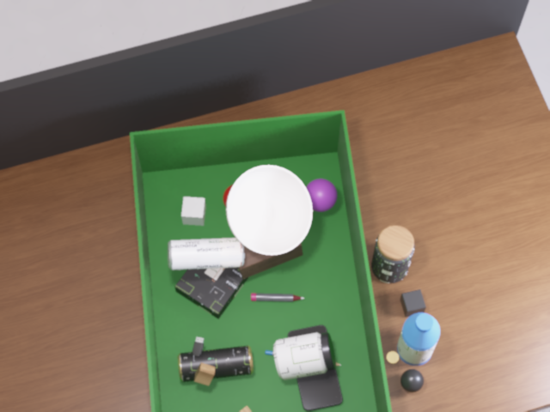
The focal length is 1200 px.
The ball at <321, 195> — depth? I need it in meters. Reply in plain English.

Maybe 2.24 m.

Estimate depth: the bowl at <269, 209>. I need it in meters. Reply in plain English.

Depth: 2.20 m.

What's the depth to the can at <204, 253>? I need it in meters. Reply in plain English.

It's 2.13 m away.

Checking: how far is the point at <131, 265> from my camera right now? I need it in meters. Reply in plain English.

The depth is 2.29 m.

Estimate the camera's range to the point at <167, 293>. I need it in meters. Reply in plain English.

2.27 m, roughly.

Find the distance between the ball at <321, 195> and the point at <401, 234>. I need it in meters. Reply in plain English.

That's roughly 0.17 m.

Of the point at <185, 10> and the point at <418, 350>, which lies nearer to the camera? Reply in plain English.

Looks like the point at <418, 350>.

